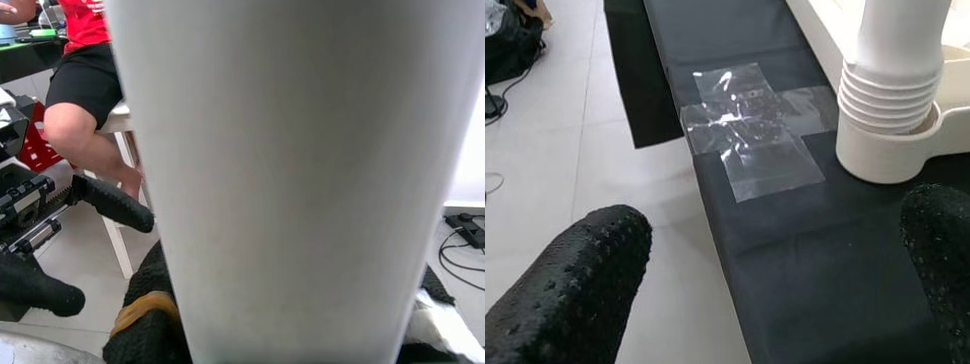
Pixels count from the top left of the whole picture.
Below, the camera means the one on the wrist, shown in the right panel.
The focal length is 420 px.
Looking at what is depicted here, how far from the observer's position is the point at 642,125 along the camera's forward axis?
103.0 centimetres

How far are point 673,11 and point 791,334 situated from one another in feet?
1.22

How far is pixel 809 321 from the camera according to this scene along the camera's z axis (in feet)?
0.60

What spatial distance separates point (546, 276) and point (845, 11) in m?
0.38

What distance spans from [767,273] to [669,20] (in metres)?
0.32

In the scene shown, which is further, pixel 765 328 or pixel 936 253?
pixel 765 328

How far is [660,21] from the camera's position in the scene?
1.411 feet

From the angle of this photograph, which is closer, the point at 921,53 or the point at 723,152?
the point at 921,53

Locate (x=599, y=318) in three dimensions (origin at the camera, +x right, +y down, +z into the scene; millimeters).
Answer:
(-22, 24, 73)

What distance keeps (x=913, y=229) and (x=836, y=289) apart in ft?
0.34

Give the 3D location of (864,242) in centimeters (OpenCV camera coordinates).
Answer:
(7.0, 3.1, 20.8)

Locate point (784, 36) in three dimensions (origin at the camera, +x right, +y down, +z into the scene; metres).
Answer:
(0.053, -0.135, 0.381)

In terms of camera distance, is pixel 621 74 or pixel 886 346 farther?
pixel 621 74

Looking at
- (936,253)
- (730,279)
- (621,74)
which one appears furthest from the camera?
(621,74)

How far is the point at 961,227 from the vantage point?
7.8 centimetres

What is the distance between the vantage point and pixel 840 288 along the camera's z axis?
191 mm

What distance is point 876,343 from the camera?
6.78 inches

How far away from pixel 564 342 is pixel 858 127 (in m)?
0.20

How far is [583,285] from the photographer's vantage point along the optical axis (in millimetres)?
69

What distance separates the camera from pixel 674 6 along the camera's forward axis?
44.9 centimetres

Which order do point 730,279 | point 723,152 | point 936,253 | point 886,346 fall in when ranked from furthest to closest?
point 723,152
point 730,279
point 886,346
point 936,253

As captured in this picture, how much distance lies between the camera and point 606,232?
83 millimetres

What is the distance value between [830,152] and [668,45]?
0.684ft
